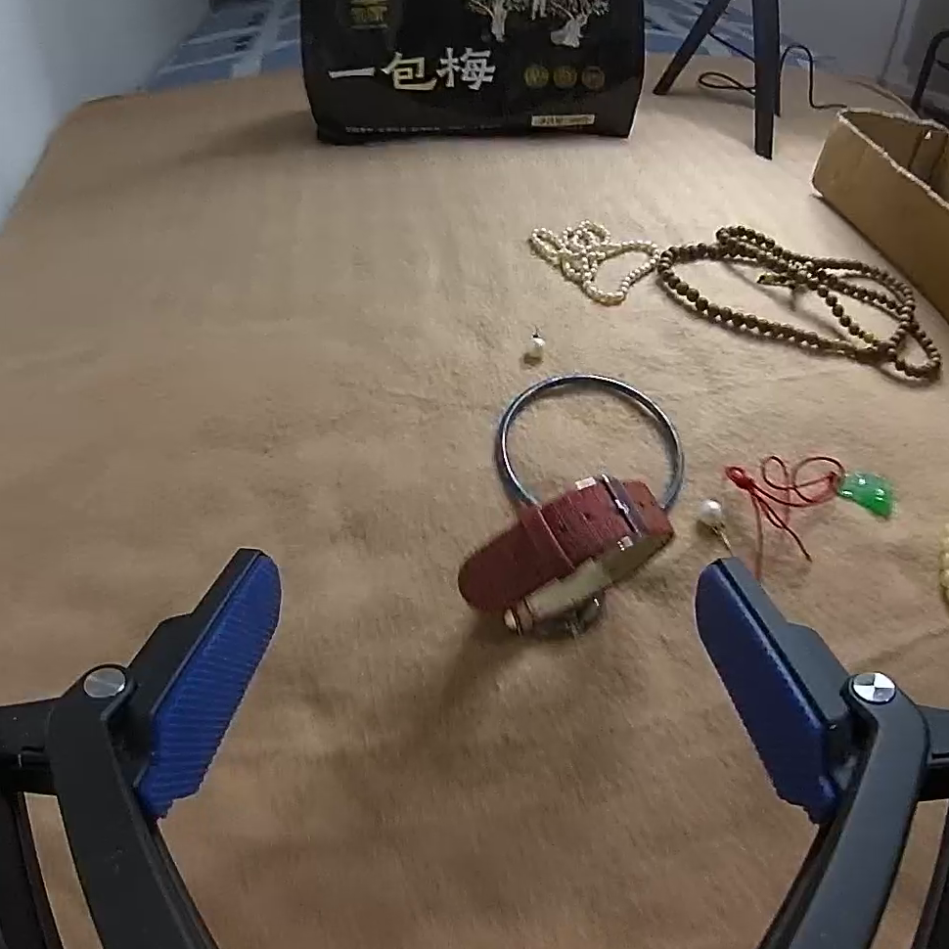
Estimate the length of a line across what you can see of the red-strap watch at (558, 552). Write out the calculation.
Real size ≈ 5.8 cm
Edges: (474, 607), (652, 492)
Size in the image = √((652 - 474)² + (607 - 492)²) = 212 px
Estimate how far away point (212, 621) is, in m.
0.085
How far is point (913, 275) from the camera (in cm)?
29.7
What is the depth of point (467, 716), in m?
0.158
